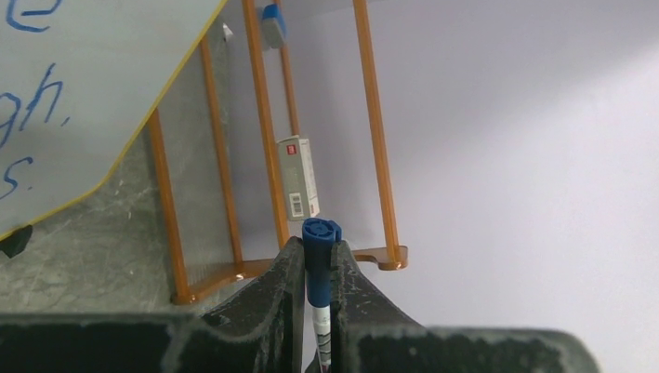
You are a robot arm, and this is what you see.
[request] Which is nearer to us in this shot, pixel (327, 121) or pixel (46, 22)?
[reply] Pixel (46, 22)
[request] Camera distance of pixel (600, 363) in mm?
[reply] 630 millimetres
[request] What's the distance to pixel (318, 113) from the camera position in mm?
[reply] 789 millimetres
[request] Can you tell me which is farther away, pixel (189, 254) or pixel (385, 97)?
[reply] Pixel (385, 97)
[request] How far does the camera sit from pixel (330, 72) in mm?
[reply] 797 millimetres
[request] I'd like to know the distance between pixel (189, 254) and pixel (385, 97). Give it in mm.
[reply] 449 millimetres
